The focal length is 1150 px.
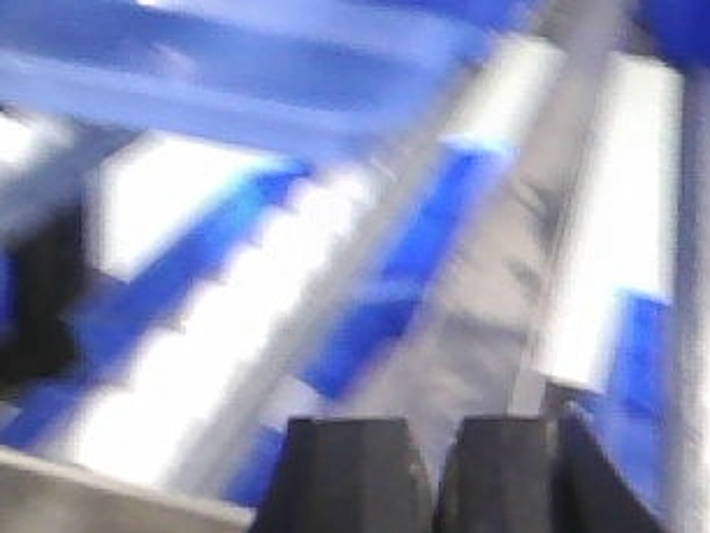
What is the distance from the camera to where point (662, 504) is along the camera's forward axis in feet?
1.144

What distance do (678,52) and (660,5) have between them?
0.036 meters

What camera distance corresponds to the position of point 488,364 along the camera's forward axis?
0.340 m

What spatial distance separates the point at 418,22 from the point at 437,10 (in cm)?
2.4

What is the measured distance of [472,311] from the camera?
1.190ft

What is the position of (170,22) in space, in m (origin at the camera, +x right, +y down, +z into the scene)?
(-0.105, -0.140, 0.651)

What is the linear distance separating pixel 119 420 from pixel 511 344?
11.9 cm

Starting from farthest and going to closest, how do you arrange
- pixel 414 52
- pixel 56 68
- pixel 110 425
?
pixel 414 52, pixel 56 68, pixel 110 425

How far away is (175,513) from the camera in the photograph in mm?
262

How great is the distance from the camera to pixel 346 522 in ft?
0.310

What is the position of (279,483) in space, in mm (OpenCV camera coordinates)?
(-7, 19, 103)

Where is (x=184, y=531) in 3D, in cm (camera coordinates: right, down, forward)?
(-3.7, 5.8, 26.2)

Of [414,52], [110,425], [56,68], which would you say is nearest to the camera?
[110,425]

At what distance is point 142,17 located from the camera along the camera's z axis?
65.7cm

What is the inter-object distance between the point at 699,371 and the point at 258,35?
35.4 centimetres

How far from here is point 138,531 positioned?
0.267 m

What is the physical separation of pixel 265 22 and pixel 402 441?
1.924 feet

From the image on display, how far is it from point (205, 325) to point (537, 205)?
0.145 meters

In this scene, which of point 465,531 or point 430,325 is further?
point 430,325

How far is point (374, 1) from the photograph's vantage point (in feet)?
2.334

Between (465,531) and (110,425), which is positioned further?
(110,425)

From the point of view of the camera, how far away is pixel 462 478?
0.333 feet
